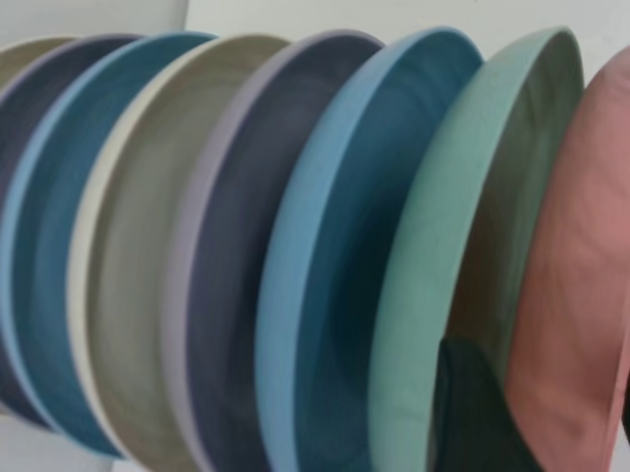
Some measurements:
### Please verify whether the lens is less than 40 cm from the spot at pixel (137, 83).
Yes.

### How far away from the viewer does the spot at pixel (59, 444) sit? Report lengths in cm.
The camera is 48.1 cm from the spot at pixel (59, 444).

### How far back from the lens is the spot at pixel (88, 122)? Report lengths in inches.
Roughly 9.6 in from the viewpoint.

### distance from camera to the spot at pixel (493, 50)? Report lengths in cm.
The spot at pixel (493, 50) sits about 35.3 cm away.

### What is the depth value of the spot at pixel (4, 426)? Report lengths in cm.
It's about 48.0 cm away.

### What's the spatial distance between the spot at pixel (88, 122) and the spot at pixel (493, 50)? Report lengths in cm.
Just about 23.1 cm.

